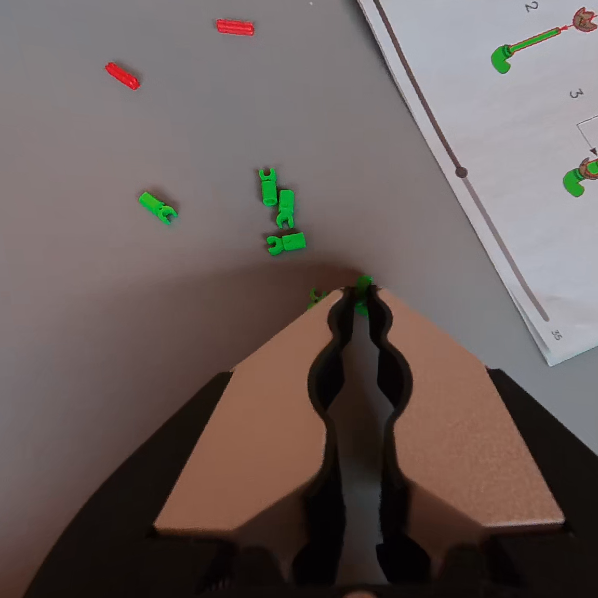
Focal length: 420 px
How much distance separates the camera from the grey table near (30, 315)? [millimetres] Number only.
173
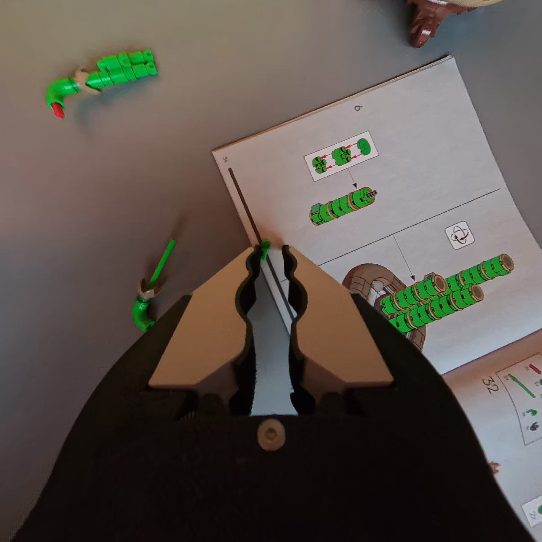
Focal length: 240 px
How much distance separates the camera from the thin stem near (163, 261)? [millimetres] Number only.
145
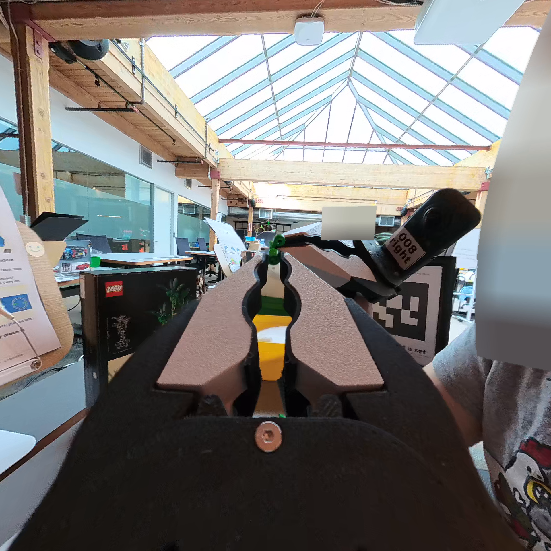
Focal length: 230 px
How much distance separates the camera from the black lego box near (134, 301)? [millimetres] Number only.
402
